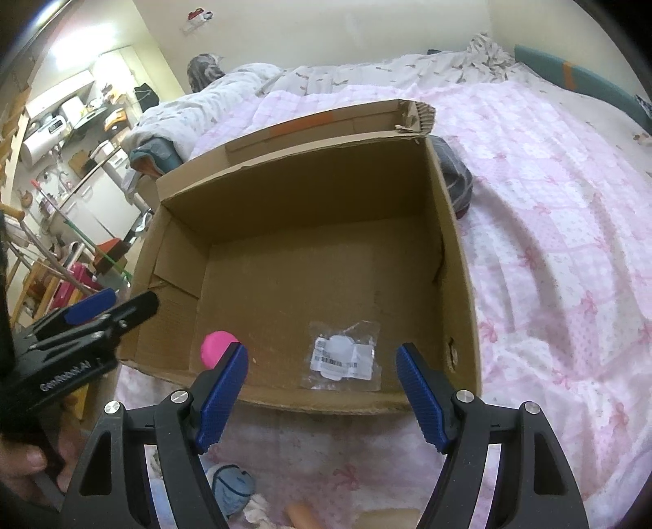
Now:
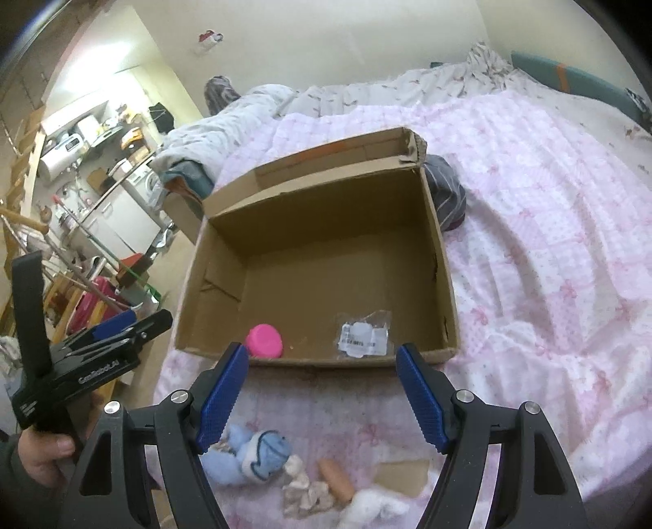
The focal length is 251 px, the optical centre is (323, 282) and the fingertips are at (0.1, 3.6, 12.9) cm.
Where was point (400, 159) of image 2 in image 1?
[399, 129]
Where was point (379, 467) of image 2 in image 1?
[359, 515]
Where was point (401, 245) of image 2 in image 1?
[394, 236]
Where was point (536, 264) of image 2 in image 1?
[555, 270]
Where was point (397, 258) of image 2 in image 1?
[388, 252]
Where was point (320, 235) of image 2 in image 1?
[295, 220]
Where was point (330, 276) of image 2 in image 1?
[304, 272]
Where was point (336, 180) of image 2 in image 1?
[317, 149]
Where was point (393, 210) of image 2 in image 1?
[387, 192]
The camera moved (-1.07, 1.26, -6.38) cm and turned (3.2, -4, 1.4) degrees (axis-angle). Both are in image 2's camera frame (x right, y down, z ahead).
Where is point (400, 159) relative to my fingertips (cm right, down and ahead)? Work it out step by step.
Same point in image 1: (399, 129)
Lens distortion: too large to triangulate
Depth ≈ 25.0 cm
Right of the camera ≈ 8.7 cm
Down from the camera ≈ -13.9 cm
From the fingertips = (right, down, depth) − fingertips = (8.7, -13.9, 25.0) − (0.1, 3.6, 12.9) = (8.6, -17.5, 12.1) cm
Is that point where the fingertips would close? no
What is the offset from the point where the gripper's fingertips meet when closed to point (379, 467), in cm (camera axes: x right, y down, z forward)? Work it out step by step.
Same point in image 1: (359, 515)
Lens distortion: too large to triangulate
Depth ≈ 17.0 cm
Right of the camera ≈ 4.8 cm
Down from the camera ≈ 16.1 cm
From the fingertips = (right, down, depth) − fingertips = (4.8, 16.1, 17.0) − (0.1, 3.6, 12.9) = (4.7, 12.5, 4.1) cm
Is that point where the fingertips would close? no
